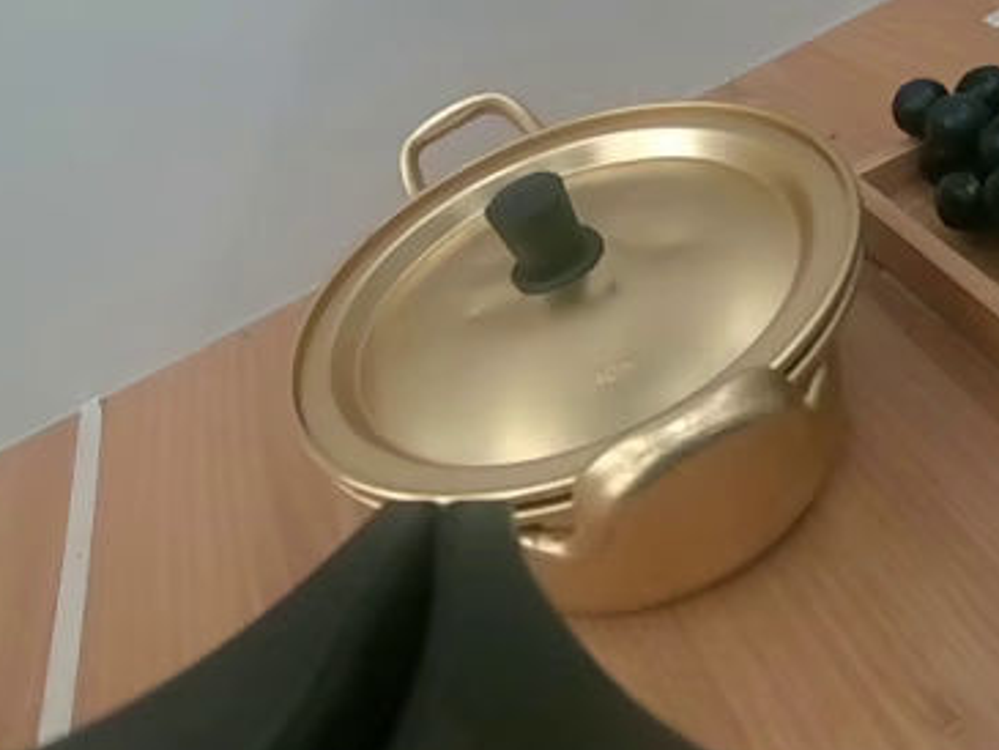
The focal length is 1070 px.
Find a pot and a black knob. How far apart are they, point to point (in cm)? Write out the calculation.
Pot: at (584, 338), depth ≈ 27.5 cm
Black knob: at (535, 220), depth ≈ 28.5 cm
Offset across the image ≈ 3.4 cm
Depth offset = 28.5 - 27.5 = 1.0 cm
Total distance = √(offset across the image² + depth offset²) = √(3.4² + 1.0²) = 3.5 cm
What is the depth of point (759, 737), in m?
0.254
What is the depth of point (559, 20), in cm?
48.1
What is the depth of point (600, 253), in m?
0.296
